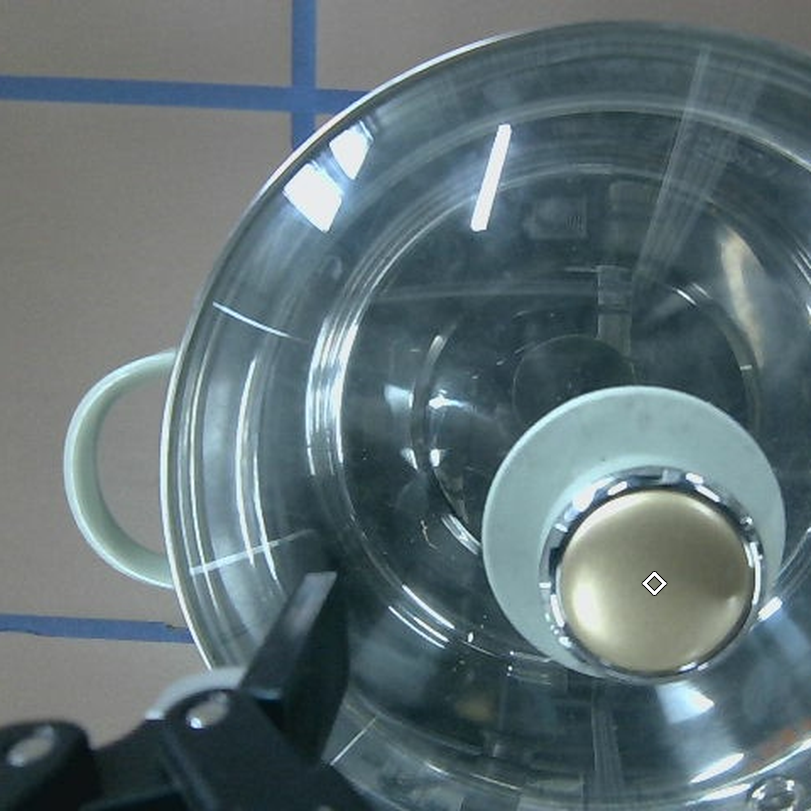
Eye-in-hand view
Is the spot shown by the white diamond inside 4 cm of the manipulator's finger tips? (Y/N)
Y
